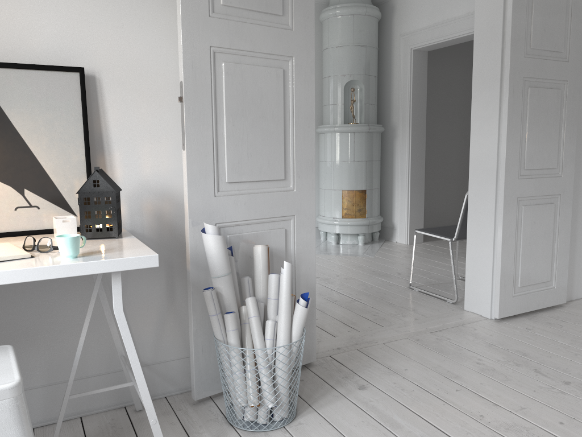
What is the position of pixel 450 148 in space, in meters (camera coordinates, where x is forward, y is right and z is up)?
(6.95, 2.21, 0.94)

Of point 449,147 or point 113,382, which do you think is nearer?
point 113,382

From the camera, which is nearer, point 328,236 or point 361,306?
point 361,306

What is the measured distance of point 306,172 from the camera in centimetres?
238

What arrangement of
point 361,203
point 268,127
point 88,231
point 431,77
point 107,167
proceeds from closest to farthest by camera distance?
1. point 88,231
2. point 107,167
3. point 268,127
4. point 361,203
5. point 431,77

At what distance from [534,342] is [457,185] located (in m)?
4.54

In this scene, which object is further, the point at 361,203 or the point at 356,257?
the point at 361,203

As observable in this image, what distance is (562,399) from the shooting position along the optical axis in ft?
7.12

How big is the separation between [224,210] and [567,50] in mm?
2470

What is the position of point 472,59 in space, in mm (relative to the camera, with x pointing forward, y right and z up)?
(6943, 2494, 2164)

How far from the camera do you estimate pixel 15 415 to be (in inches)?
47.5

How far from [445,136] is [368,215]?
2055 mm

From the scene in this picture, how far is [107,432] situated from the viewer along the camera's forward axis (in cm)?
195

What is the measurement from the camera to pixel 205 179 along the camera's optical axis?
2065 mm

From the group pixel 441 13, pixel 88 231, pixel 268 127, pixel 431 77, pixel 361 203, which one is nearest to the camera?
pixel 88 231

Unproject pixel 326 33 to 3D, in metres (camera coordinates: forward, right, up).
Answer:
(5.55, 0.39, 2.02)

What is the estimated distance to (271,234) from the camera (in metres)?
2.29

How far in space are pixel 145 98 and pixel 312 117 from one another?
0.76 meters

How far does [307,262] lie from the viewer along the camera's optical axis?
7.99 feet

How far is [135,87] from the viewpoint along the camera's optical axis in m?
2.04

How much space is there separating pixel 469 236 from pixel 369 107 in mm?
2635

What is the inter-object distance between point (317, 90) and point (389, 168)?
124cm

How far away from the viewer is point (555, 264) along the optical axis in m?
3.33
